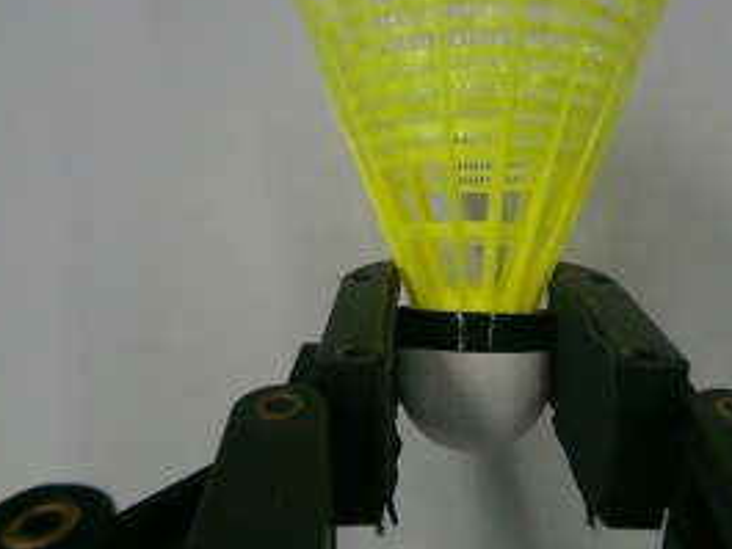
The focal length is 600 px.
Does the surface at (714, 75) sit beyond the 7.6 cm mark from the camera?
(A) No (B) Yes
(B)
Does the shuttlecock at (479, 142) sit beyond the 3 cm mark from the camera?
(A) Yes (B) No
(A)
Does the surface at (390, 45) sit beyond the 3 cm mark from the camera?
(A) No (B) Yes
(B)
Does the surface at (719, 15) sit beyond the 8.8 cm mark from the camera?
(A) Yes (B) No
(A)
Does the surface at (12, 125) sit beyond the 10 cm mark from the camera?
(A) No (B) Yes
(B)
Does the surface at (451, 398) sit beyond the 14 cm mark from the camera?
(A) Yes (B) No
(B)
